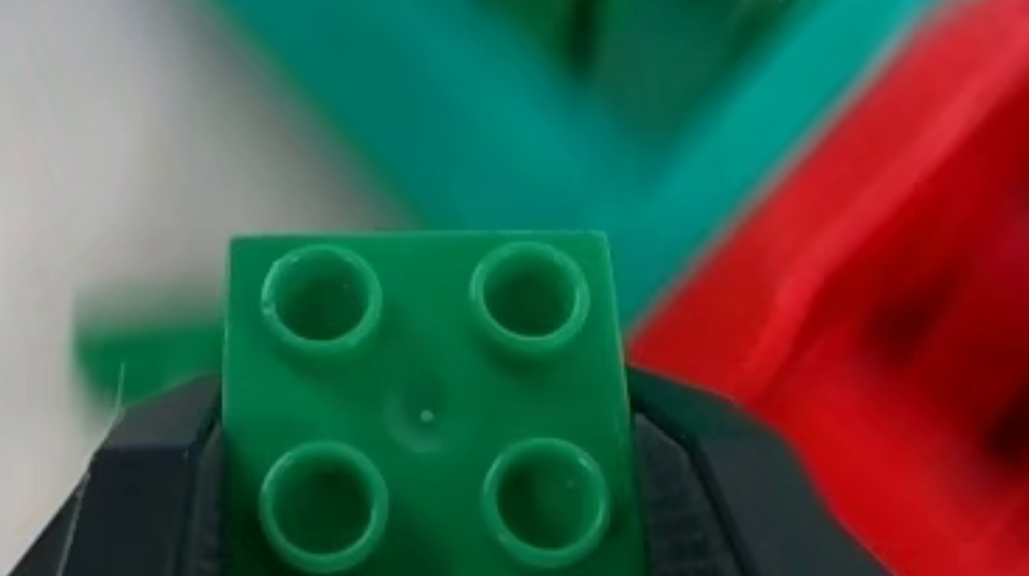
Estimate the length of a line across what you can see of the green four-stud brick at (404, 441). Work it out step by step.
Actual size ≈ 3.2 cm
Endpoints: (225, 445), (629, 436)
Size in pixels = √((629 - 225)² + (445 - 436)²) = 404 px
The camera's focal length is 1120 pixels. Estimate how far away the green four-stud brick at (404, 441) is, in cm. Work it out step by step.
Depth = focal length × actual size / size in pixels = 1120 × 3.2 / 404 = 8.9 cm
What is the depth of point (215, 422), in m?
0.09
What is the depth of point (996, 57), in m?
0.12
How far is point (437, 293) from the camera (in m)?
0.09
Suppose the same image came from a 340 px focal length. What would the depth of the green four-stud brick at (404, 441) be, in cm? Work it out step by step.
Depth = focal length × actual size / size in pixels = 340 × 3.2 / 404 = 2.7 cm
